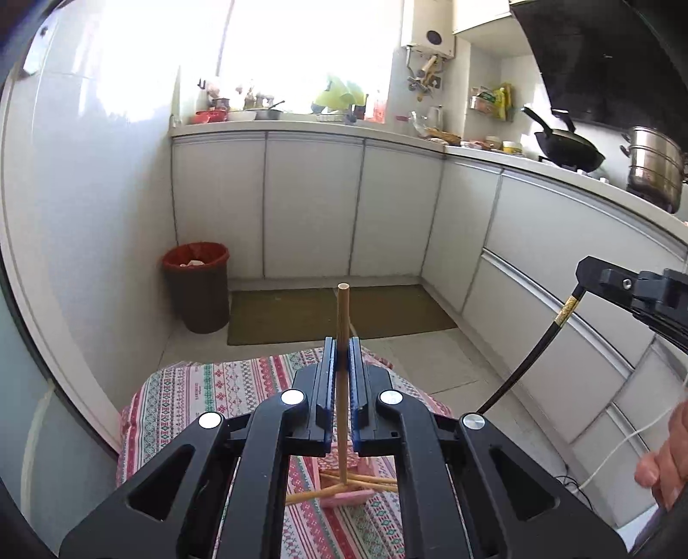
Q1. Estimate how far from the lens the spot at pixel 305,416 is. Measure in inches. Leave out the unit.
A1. 2.9

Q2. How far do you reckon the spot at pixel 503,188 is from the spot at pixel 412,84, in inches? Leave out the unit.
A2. 43.8

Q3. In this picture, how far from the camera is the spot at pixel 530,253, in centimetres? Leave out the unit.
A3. 71.8

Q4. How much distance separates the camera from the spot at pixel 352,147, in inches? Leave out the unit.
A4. 40.0

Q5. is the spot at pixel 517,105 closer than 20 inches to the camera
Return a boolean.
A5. false

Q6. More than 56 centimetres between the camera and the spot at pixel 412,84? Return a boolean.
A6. true

